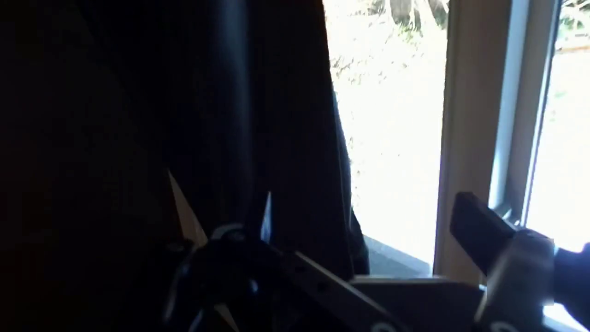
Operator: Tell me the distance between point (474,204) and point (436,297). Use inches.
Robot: 2.7 inches.
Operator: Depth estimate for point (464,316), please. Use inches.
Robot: 3.3 inches.
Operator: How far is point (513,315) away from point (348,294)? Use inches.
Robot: 1.4 inches.
